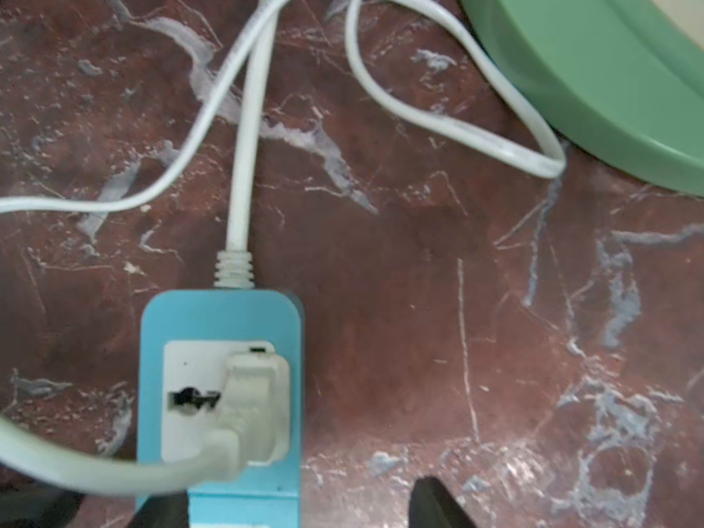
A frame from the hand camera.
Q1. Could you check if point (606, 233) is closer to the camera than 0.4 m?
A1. yes

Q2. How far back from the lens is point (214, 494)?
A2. 0.125 m

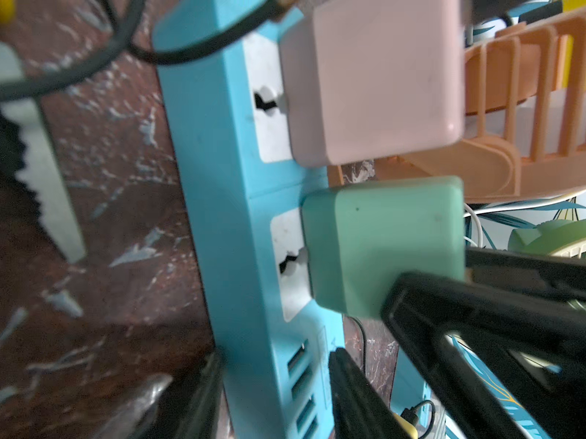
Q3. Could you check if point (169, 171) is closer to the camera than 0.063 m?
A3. no

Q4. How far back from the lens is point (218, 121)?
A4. 0.068 m

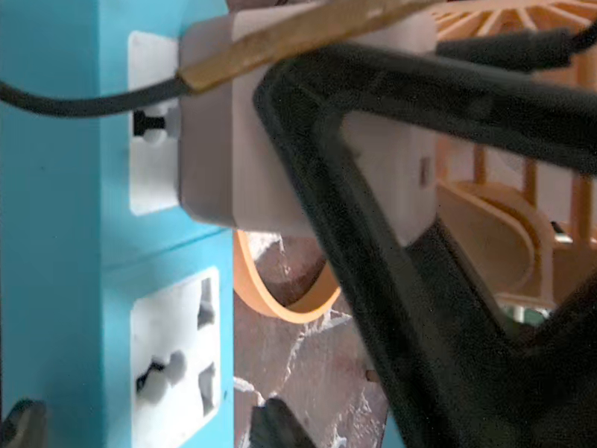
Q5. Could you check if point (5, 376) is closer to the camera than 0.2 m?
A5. yes

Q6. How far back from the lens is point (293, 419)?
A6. 0.097 m

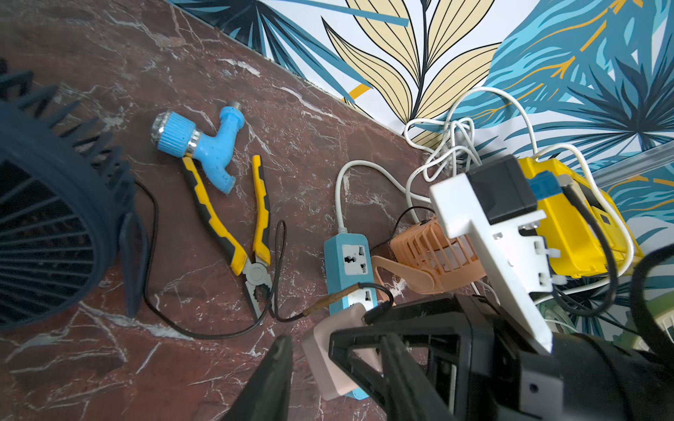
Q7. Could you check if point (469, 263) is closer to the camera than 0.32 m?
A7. yes

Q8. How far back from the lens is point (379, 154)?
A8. 0.436 m

